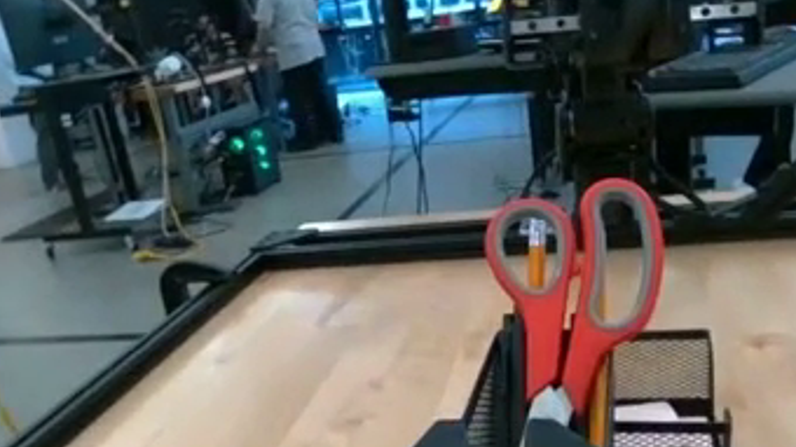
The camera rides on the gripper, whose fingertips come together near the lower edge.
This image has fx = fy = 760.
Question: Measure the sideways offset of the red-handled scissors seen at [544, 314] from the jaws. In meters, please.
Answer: Right: 0.042 m.

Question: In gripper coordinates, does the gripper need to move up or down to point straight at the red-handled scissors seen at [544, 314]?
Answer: Down.

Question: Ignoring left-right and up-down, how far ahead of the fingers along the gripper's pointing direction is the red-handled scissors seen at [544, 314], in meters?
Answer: 0.203 m.

